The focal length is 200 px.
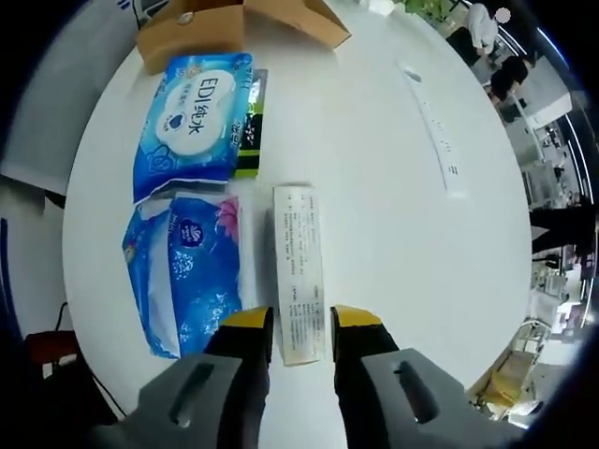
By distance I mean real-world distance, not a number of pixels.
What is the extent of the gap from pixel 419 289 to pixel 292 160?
0.203m

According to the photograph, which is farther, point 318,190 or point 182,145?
point 318,190

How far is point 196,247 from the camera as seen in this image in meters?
0.110

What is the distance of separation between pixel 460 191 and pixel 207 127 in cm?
34.5

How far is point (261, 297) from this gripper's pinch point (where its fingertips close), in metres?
0.058

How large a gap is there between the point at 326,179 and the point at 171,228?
0.143m

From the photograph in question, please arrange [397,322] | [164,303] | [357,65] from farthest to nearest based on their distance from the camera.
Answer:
1. [357,65]
2. [397,322]
3. [164,303]

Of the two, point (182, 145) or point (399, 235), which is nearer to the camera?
point (182, 145)

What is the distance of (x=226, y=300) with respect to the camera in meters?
0.116

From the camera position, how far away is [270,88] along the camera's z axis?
0.649ft

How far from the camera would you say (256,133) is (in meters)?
0.182

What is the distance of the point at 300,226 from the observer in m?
0.113

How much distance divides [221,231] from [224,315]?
57 millimetres

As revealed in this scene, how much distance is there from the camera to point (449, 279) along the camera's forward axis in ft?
0.662

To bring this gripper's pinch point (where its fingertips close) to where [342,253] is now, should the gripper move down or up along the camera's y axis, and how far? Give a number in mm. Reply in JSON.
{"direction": "up", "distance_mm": 26}

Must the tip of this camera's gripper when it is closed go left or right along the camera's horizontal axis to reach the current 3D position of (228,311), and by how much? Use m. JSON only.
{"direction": "left", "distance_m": 0.059}

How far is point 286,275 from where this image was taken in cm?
10.6

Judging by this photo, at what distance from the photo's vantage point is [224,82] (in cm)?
15.4

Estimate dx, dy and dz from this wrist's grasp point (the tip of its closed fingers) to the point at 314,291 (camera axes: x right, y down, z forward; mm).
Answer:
(-3, -15, -18)

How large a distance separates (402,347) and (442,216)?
0.174 meters

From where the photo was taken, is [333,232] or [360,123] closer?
[333,232]

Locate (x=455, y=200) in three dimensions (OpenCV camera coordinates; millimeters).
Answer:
(228, -31, 224)

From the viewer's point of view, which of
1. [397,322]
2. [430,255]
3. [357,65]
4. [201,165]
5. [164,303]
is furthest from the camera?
[357,65]

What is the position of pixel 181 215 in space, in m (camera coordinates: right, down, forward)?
(-0.078, -0.004, 0.113)

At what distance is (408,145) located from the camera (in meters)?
0.220

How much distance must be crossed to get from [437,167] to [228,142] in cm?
26.7

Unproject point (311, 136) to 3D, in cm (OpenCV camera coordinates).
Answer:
(1.2, -9.0, 19.5)
